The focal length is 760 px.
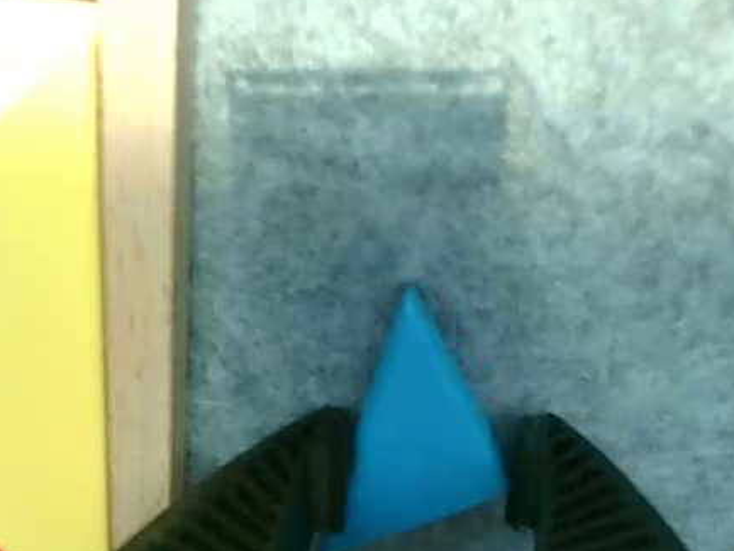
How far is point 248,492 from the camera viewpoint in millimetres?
101

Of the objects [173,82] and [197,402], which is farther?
[197,402]

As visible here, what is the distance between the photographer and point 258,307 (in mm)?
113

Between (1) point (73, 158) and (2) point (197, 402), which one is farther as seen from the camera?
(2) point (197, 402)

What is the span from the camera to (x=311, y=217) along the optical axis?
0.107 meters

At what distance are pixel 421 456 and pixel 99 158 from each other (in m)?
0.058

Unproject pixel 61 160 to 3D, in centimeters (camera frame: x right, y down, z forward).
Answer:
(-3.8, -1.4, 9.8)

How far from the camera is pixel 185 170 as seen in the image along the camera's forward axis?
0.334 ft

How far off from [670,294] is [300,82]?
0.059 meters

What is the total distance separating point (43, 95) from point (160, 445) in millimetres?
50

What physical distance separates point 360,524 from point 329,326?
29 millimetres

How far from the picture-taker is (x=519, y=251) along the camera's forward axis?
10.7 centimetres

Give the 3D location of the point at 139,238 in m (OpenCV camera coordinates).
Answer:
(-0.030, -0.005, 0.101)

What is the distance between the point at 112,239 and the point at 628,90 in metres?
0.070

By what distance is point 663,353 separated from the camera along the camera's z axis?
111 mm

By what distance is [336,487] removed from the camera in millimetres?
107

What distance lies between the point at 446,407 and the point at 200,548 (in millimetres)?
36

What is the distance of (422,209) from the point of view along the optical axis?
10.6cm

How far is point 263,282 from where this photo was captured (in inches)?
4.39

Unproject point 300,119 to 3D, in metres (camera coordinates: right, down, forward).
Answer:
(-0.009, -0.021, 0.103)
